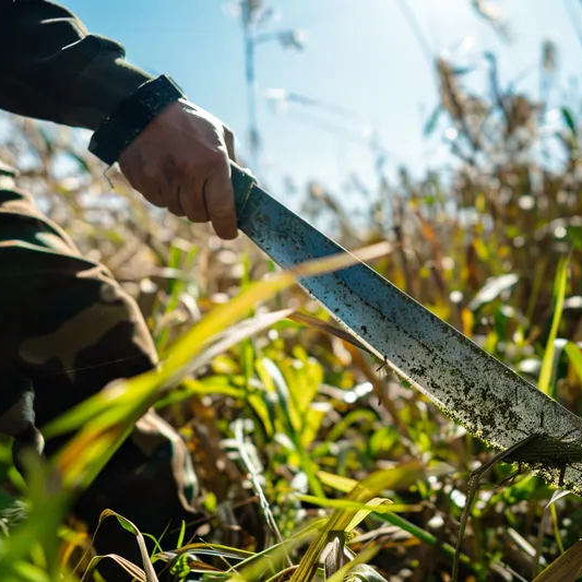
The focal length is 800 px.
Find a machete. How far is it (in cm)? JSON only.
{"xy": [435, 354], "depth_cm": 57.8}
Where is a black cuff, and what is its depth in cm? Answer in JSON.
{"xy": [133, 117], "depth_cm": 68.6}
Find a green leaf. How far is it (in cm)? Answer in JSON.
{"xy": [554, 328], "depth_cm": 71.3}
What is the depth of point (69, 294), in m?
0.78
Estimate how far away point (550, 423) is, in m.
0.57
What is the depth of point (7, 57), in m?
0.70
